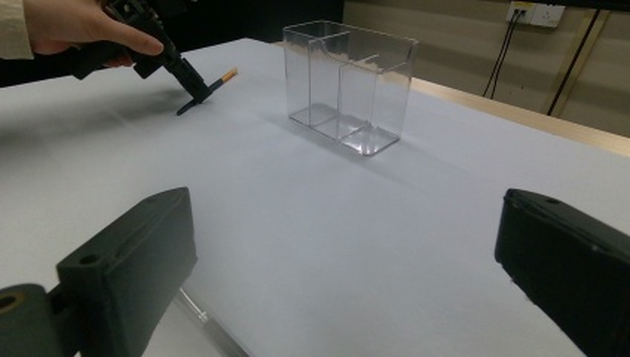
**Question:** pixel (505,43) vs pixel (494,222), which is further away
**Answer:** pixel (505,43)

**Question:** Which of these two is further from the camera: pixel (262,278), pixel (381,113)?
**Answer:** pixel (381,113)

**Question:** Measure how far pixel (369,269) and pixel (494,222) are from each other. Use cm.
**Answer:** 11.0

